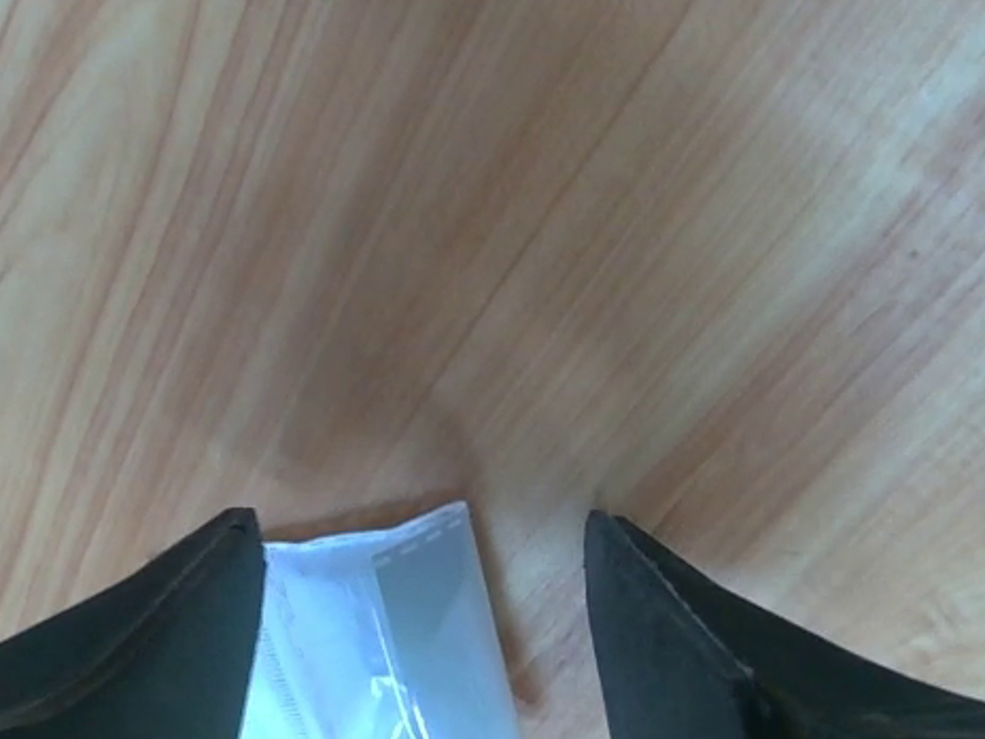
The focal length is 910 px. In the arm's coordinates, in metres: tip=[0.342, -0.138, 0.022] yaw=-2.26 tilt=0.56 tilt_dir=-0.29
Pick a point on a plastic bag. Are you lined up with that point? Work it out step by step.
Plastic bag: pixel (381, 663)
Going straight down, the gripper lands at: (401, 525)
Offset right in the picture ≈ -0.003 m
Offset up in the picture ≈ -0.023 m
Picture right, in the arm's axes = (cos(yaw), sin(yaw)) = (cos(-2.26), sin(-2.26)) = (-0.636, -0.772)
Picture up, in the arm's axes = (-sin(yaw), cos(yaw)) = (0.772, -0.636)
Move = offset right × picture right + offset up × picture up = -0.003 × (-0.636, -0.772) + (-0.023) × (0.772, -0.636) = (-0.016, 0.017) m
Goal = tip + move = (0.342, -0.138) + (-0.016, 0.017) = (0.326, -0.121) m
Length of the move = √((-0.016)² + 0.017²) = 0.023 m
Lined up (within 0.02 m)? 0.023 ≥ 0.02, so no
